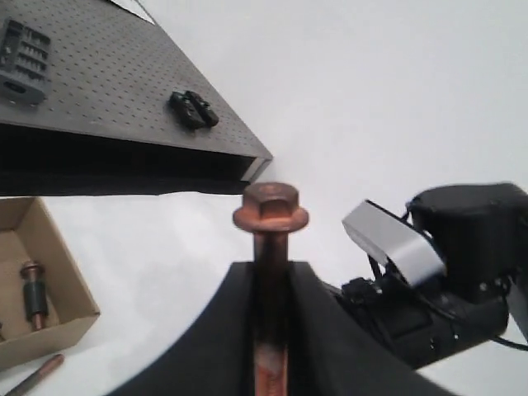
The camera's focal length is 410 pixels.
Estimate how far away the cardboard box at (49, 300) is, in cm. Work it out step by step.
Physical span ~ 13.2 cm
Edges: (49, 214), (49, 353)
Apparent span = 353 - 214 = 139 px
Depth = focal length * physical span / apparent span = 410 * 13.2 / 139 = 38.9 cm
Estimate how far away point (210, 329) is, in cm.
8.0
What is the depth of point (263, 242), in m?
0.105
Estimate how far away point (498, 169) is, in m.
0.695
